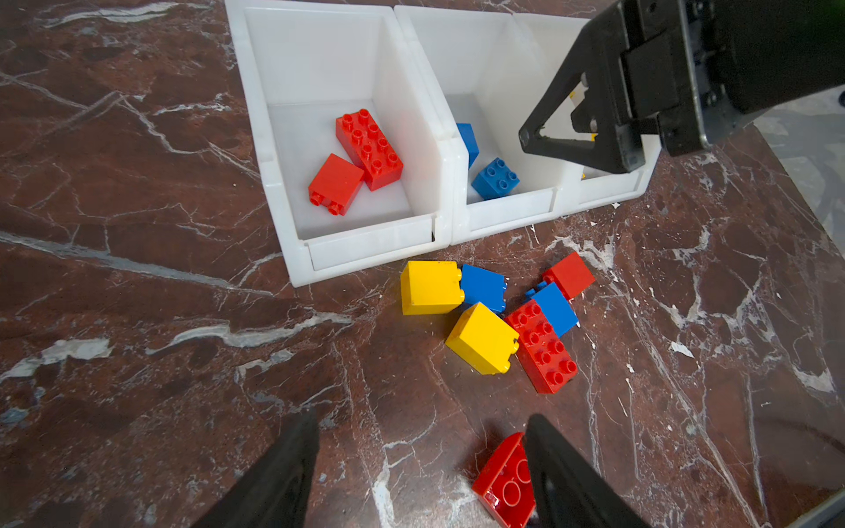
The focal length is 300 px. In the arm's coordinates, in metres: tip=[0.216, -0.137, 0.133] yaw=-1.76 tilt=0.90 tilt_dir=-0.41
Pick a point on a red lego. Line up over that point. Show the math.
Red lego: pixel (503, 484)
Spot straight below the gripper: (368, 415)
Offset right in the image ~ 0.087 m
Offset up in the image ~ -0.038 m
Image right, in the arm's axes = (cos(yaw), sin(yaw)) = (cos(-1.76), sin(-1.76)) = (-0.188, -0.982)
Image up, in the arm's axes = (-sin(yaw), cos(yaw)) = (0.982, -0.188)
Move = offset right * image right + offset up * image up = 0.087 * (-0.188, -0.982) + (-0.038) * (0.982, -0.188) = (-0.054, -0.078) m
Target = tip + move = (0.216, -0.137) + (-0.054, -0.078) = (0.162, -0.215) m
Length of the move = sqrt((-0.054)**2 + (-0.078)**2) = 0.095 m
Lined up before the move (within 0.02 m)? 0.095 >= 0.02, so no
